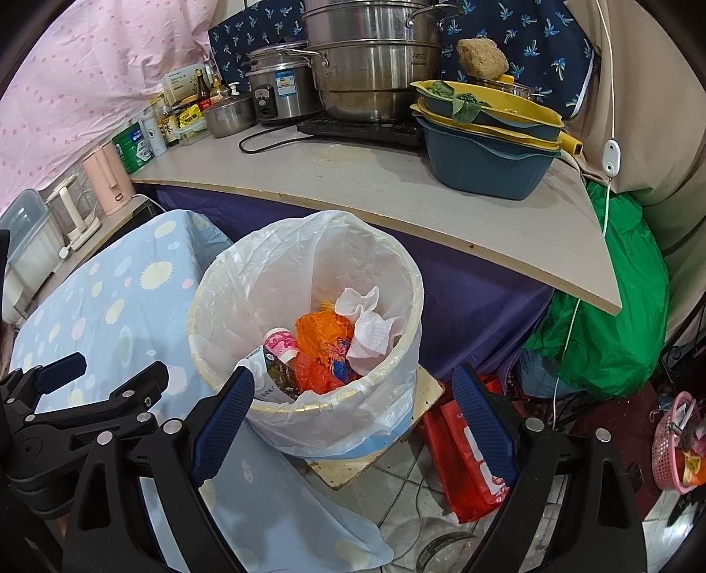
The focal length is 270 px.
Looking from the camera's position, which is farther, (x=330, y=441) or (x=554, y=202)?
(x=554, y=202)

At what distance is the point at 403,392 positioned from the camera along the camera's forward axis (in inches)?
11.35

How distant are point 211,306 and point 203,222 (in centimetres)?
33.9

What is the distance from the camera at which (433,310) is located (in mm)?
549

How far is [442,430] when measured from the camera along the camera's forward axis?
0.665m

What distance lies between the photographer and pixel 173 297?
1.031 feet

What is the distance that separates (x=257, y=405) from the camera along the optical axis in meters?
0.198

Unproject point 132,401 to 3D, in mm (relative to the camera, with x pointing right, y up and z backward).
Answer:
(-102, -48, -87)

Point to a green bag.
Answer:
(609,318)

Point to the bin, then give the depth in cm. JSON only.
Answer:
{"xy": [305, 335], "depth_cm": 36.6}

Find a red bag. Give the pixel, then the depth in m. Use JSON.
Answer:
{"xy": [472, 459], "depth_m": 0.556}

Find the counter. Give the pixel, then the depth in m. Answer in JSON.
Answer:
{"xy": [353, 185], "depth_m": 0.376}

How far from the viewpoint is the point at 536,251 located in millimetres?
270

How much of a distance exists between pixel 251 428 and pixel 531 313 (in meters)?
0.471

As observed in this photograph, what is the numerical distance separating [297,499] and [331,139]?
2.065 ft

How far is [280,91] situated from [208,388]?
2.359 ft

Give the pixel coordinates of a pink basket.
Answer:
[671, 444]

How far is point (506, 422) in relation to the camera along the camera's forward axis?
0.071 meters

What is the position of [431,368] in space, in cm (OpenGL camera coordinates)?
(20.9, -19.6, -71.2)

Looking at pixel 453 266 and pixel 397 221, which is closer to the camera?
pixel 397 221

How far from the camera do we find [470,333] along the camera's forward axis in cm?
54.4

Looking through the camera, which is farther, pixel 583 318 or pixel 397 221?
pixel 583 318
